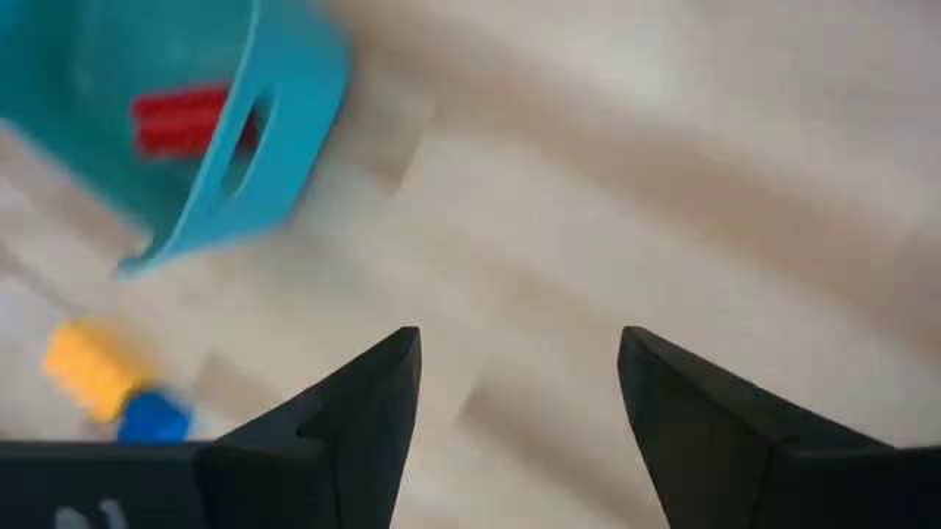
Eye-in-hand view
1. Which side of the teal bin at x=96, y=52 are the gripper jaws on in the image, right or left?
right
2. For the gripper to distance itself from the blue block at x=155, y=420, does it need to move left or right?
right
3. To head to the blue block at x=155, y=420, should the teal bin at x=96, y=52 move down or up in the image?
down
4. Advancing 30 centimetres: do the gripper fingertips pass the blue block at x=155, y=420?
Yep
